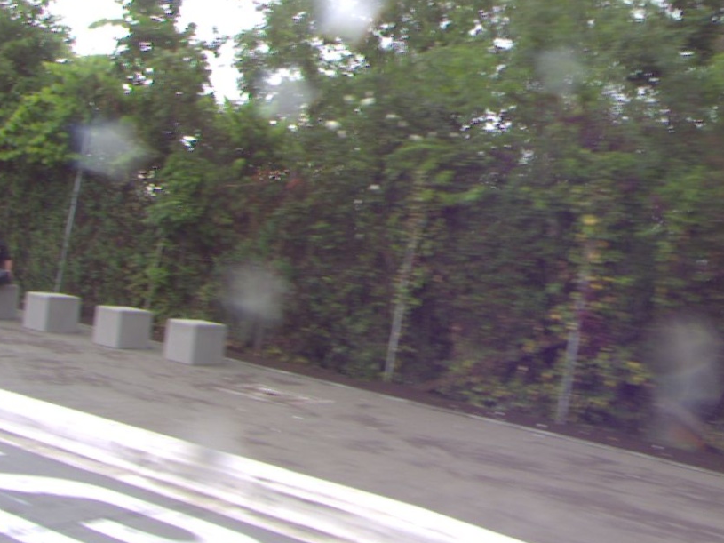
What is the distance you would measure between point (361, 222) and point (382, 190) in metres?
0.74

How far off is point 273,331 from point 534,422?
4.60 meters

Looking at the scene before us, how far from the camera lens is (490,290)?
10308 millimetres

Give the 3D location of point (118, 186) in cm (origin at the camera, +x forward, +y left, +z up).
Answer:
(1536, 387, 132)

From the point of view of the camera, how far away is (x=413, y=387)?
10.9m

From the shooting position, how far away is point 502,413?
9.83 meters

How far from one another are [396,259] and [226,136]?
16.0ft

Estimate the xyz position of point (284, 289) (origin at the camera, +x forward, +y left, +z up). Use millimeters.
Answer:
(12447, 1011, -241)

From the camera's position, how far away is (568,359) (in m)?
9.23

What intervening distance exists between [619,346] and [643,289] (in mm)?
1892

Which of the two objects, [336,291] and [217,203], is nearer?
[336,291]

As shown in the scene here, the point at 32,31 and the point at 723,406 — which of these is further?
the point at 32,31

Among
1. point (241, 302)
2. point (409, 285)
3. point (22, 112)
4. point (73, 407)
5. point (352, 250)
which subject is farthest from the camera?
point (22, 112)

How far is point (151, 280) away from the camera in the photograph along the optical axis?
562 inches

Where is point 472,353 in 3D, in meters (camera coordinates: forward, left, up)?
(10.27, -1.31, -0.93)

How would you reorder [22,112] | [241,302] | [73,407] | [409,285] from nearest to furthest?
[73,407]
[409,285]
[241,302]
[22,112]

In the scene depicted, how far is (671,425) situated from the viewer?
27.9ft

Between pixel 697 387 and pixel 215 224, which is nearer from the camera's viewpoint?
pixel 697 387

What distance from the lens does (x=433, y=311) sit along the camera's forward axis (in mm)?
10814

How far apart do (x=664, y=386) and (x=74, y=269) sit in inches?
421

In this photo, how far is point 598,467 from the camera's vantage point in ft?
24.4

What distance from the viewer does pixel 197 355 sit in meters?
11.4

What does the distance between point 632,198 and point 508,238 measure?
5.34 ft
